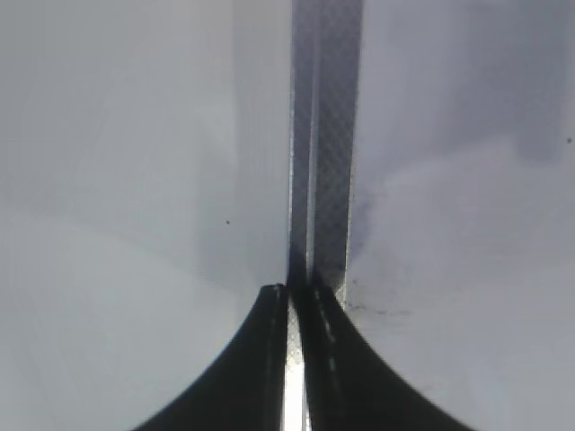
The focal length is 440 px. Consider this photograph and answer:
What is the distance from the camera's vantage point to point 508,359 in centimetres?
13.5

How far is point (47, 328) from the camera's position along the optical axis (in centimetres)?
14.0

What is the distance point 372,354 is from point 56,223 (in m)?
0.099

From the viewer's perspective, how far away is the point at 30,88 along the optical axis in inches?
4.79

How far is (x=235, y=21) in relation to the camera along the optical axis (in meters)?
0.115

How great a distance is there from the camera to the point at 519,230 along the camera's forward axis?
0.125m

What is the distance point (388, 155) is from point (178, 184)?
0.196 feet

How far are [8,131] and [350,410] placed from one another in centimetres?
11.7

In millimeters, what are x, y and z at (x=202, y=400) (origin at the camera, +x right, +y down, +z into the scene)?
(-13, 31, 69)

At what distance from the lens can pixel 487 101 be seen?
117mm

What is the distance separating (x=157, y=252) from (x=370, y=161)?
0.068m

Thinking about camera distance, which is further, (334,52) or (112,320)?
(112,320)

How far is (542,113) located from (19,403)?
18.2 cm

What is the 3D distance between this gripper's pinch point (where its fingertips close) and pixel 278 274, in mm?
15

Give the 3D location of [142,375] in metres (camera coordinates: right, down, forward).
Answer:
(-0.047, 0.056, 0.143)

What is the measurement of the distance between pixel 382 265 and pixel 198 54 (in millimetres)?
78

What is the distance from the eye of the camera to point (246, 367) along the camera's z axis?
0.078 metres

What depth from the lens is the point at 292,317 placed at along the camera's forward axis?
0.122 metres

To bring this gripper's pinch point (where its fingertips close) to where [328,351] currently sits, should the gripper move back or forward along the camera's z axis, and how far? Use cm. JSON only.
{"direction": "back", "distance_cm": 3.7}

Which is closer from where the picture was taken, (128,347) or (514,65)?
(514,65)

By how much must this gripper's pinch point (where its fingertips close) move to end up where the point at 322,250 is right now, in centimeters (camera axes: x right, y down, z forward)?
(0.8, -1.8, 0.3)

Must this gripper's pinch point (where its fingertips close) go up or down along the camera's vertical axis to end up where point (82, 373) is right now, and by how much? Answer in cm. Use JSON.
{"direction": "down", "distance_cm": 2.3}

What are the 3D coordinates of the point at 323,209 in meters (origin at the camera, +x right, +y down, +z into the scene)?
(0.010, 0.002, 0.120)

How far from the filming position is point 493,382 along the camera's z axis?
0.449ft

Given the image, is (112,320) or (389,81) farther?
(112,320)
